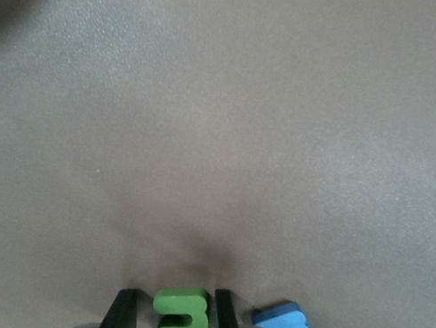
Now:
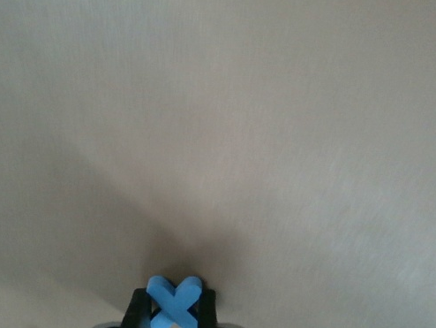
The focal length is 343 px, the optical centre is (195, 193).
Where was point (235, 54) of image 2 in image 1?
[355, 186]
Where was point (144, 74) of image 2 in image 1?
[268, 221]
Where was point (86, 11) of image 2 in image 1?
[204, 176]
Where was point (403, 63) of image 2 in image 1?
out of view
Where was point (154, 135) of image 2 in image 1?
[286, 274]
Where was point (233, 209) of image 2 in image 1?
[374, 327]
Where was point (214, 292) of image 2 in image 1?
on the gripper
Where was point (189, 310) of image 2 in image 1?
moved
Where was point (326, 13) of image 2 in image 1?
out of view
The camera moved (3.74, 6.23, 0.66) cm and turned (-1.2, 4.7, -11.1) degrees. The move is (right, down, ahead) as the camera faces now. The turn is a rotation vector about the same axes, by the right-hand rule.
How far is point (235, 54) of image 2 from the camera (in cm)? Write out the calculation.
Match in image 1: (355, 186)
Lens distortion: small
Corrected for the turn = (355, 186) rotated by (1.2, -4.7, 11.1) degrees = (321, 206)
Disparity in y = 206 - 54 = 152 px
Pixels from centre = 206 - 193 = 13 px
Depth = (focal length · move down - pixels from centre · move ahead) / disparity = (343 · 6.23 - 13 · 0.66) / 152 = (2136.89 - 8.58) / 152 = 2128.31 / 152 = 14.0 cm
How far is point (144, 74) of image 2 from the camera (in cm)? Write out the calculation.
Match in image 1: (268, 221)
Lens distortion: small
Corrected for the turn = (268, 221) rotated by (1.2, -4.7, 11.1) degrees = (233, 224)
Disparity in y = 224 - 74 = 150 px
Pixels from centre = 224 - 193 = 31 px
Depth = (focal length · move down - pixels from centre · move ahead) / disparity = (343 · 6.23 - 31 · 0.66) / 150 = (2136.89 - 20.46) / 150 = 2116.43 / 150 = 14.1 cm
